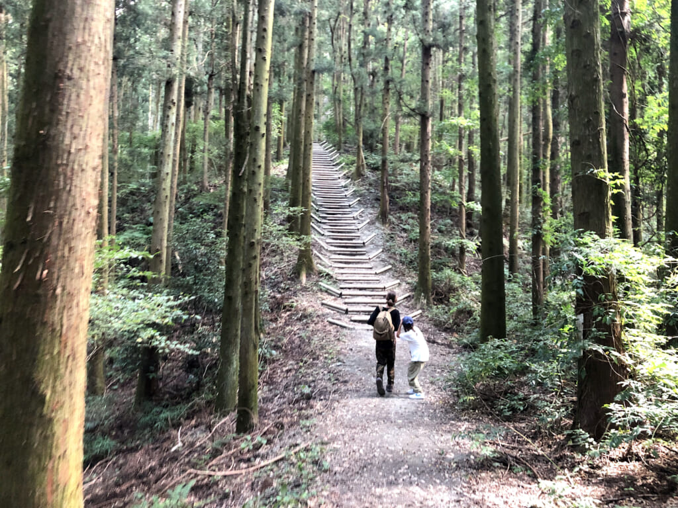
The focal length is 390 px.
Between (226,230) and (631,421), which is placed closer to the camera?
(631,421)

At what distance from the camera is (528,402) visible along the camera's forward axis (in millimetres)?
5398

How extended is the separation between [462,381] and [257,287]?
370 cm

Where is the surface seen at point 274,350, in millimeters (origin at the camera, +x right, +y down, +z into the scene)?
(-1569, 2357, 9422)

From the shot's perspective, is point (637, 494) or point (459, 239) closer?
point (637, 494)

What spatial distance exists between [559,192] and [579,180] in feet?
31.6

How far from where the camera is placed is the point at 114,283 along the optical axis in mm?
7477

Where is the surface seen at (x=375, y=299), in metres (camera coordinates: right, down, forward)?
(1.15, 1.47, 12.38)

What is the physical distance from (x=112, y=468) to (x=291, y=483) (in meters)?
3.41

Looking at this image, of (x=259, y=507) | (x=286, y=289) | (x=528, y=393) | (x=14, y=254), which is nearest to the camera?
(x=14, y=254)

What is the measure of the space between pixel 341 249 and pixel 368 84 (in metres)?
14.5

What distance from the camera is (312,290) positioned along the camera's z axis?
12641mm

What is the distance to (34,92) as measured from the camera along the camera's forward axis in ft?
6.39

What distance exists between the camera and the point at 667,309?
4.61 m

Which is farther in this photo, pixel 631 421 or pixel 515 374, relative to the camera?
pixel 515 374

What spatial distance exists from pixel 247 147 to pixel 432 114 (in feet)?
25.4

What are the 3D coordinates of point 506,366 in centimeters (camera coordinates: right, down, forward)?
(267, 179, 616)

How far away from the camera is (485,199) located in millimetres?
7434

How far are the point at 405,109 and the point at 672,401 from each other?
21.1m

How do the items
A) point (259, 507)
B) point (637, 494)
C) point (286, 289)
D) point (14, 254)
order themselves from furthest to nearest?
point (286, 289), point (259, 507), point (637, 494), point (14, 254)

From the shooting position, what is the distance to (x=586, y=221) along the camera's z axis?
417cm

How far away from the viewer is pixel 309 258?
13398 mm

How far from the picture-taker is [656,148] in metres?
8.36
